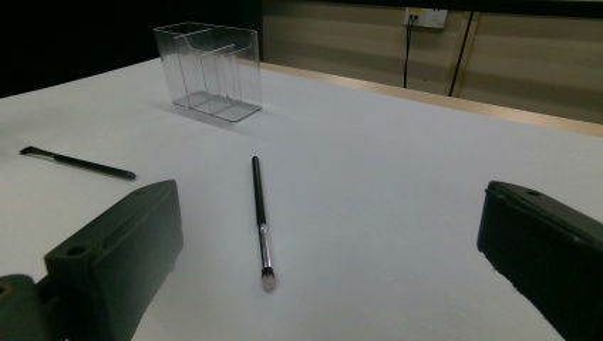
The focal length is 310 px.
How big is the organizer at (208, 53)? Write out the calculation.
Actual size ≈ 12.6 cm
Edges: (205, 24), (211, 114)
Apparent size = √((211 - 205)² + (114 - 24)²) = 90 px
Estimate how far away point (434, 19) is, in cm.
128.8
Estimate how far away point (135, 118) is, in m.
0.407
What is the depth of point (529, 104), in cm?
129.7
